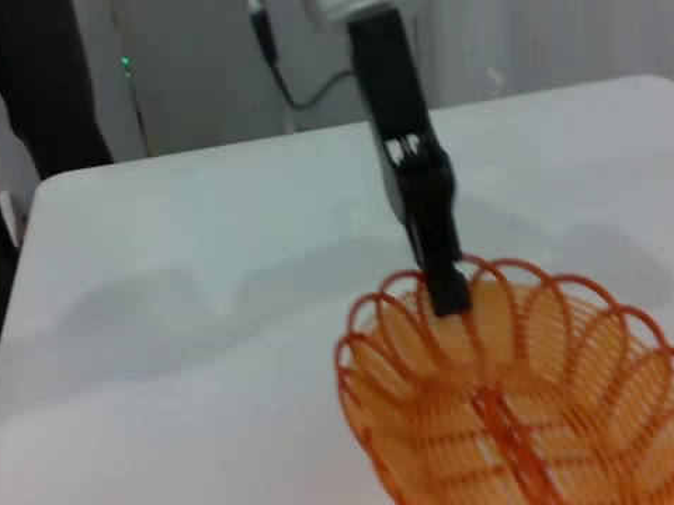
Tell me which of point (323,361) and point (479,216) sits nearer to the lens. point (323,361)
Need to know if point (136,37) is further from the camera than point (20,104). yes
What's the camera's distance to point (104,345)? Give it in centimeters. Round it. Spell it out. fifty-five centimetres
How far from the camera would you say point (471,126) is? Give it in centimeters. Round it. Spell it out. seventy-eight centimetres
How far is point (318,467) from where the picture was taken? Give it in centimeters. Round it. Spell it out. forty-five centimetres
